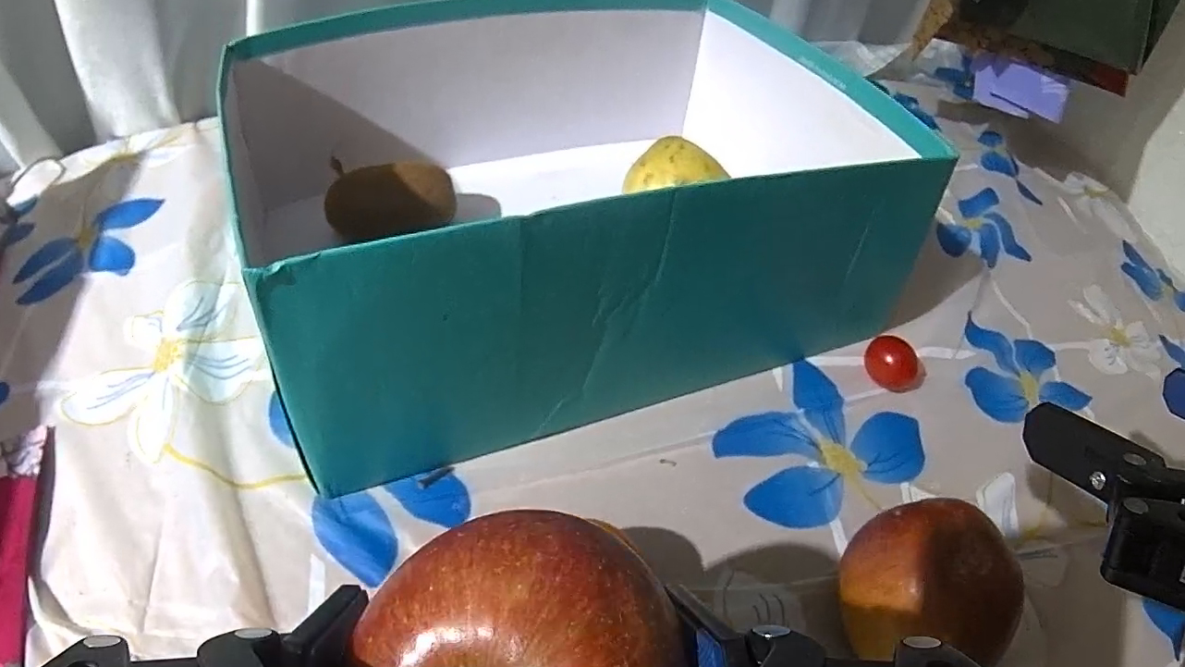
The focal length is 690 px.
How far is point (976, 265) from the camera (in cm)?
35.8
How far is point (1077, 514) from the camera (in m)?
0.250
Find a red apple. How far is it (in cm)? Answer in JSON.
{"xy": [519, 653], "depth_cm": 10.0}
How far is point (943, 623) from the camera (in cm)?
16.6
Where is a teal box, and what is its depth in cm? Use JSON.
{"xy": [565, 302], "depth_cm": 21.5}
